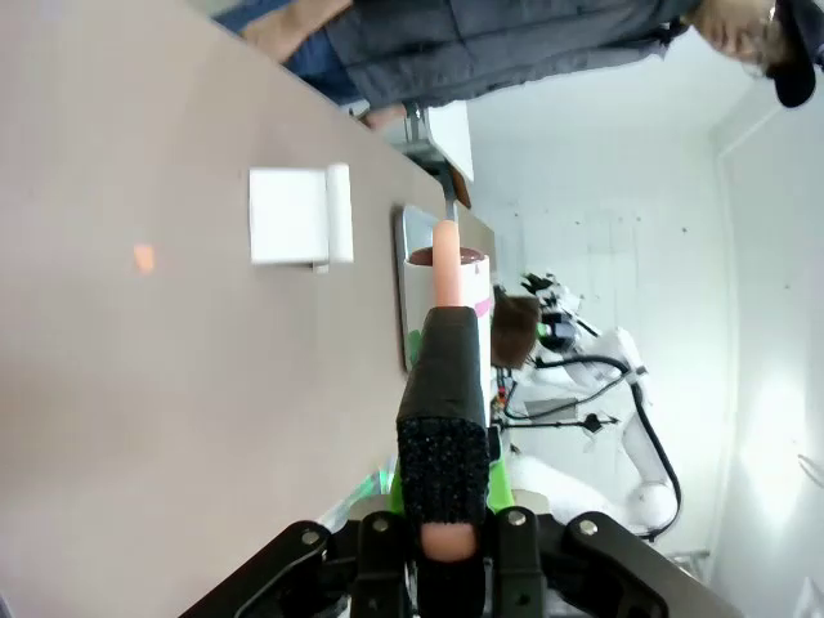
> The black sponge-like block seen at x=442, y=451 — how wide is it in reality? Report lengths in mm.
around 21 mm
